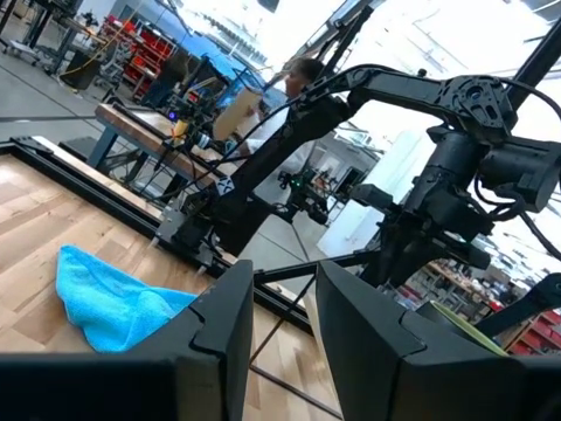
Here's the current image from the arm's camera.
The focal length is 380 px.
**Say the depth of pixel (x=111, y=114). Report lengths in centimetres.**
168 cm

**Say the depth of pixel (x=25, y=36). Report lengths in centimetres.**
496 cm

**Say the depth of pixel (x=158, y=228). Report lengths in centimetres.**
75 cm

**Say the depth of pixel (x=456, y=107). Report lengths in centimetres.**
50 cm

